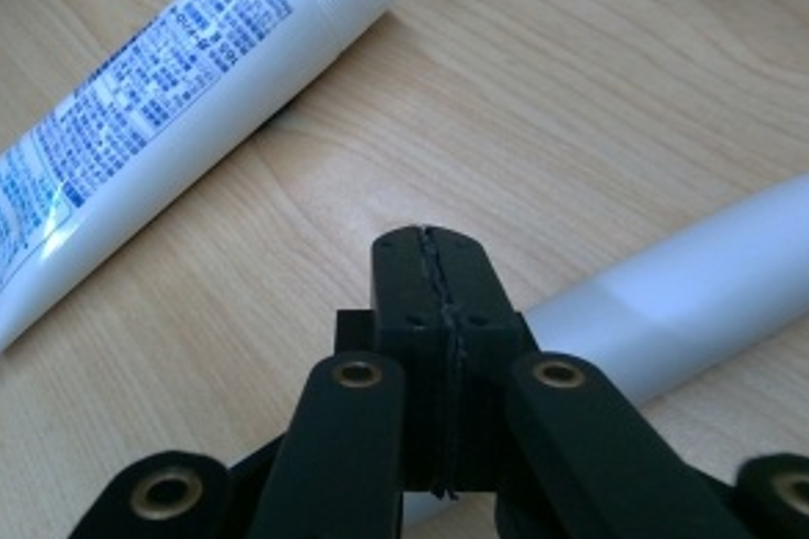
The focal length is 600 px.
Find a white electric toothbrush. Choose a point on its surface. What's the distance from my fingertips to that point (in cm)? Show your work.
Where the fingertips would meet: at (419, 272), depth ≈ 11.2 cm
White electric toothbrush: at (785, 255), depth ≈ 11.4 cm
Ahead = object depth - fingertip depth = 11.4 - 11.2 = 0.2 cm
Right of the fingertips ≈ 7.0 cm
Down from the fingertips ≈ -0.3 cm
Straight-line distance = sqrt(ahead^2 + right^2 + down^2) = sqrt(0.2^2 + 7.0^2 + (-0.3)^2) = 7.0 cm
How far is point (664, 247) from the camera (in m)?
0.124
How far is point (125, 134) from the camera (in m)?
0.152
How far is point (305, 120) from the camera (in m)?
0.176
